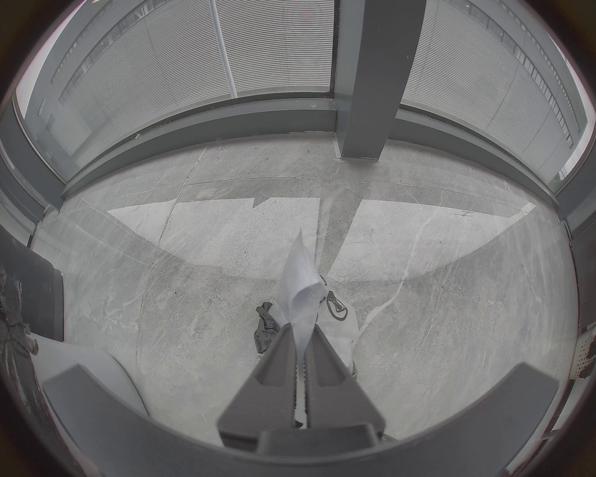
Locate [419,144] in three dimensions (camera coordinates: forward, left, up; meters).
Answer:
(0.264, -0.267, 0.204)

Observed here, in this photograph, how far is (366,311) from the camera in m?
0.14

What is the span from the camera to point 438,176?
0.22 m

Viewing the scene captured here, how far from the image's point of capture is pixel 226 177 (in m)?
0.23

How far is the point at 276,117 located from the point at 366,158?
0.580ft

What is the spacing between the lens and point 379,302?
14.8 centimetres

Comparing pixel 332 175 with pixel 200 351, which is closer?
pixel 200 351

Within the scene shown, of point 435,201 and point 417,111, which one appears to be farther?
point 417,111

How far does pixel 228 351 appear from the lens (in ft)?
0.44

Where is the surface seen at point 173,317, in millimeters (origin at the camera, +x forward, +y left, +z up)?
(147, 144, -92)

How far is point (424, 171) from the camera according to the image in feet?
0.74

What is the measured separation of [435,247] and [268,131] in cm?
34.1

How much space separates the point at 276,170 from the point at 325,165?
75 millimetres

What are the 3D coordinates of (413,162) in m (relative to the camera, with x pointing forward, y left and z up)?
(0.236, -0.211, 0.138)

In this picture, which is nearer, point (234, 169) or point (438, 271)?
point (438, 271)

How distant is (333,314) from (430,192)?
23.9cm

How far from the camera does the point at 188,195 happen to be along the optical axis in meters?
0.22

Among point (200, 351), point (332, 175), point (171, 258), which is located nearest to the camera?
point (200, 351)

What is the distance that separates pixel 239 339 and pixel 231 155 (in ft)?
0.93

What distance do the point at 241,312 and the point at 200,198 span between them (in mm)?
173

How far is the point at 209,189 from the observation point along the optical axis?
0.22 meters

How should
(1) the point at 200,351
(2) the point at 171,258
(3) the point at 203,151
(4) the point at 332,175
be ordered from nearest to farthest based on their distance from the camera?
(1) the point at 200,351
(2) the point at 171,258
(4) the point at 332,175
(3) the point at 203,151

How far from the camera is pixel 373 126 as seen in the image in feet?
0.61
